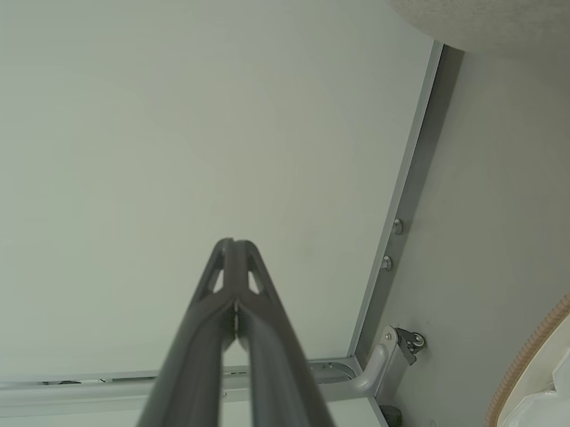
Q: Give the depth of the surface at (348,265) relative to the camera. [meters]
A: I'd say 0.826 meters.
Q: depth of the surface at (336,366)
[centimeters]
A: The surface at (336,366) sits about 95.3 centimeters away.
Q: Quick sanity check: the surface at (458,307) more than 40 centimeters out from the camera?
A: yep
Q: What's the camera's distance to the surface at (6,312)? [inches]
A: Somewhere near 26.1 inches.
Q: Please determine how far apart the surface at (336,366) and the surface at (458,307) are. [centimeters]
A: The distance is about 39.9 centimeters.
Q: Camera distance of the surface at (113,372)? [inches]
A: Close to 32.3 inches.
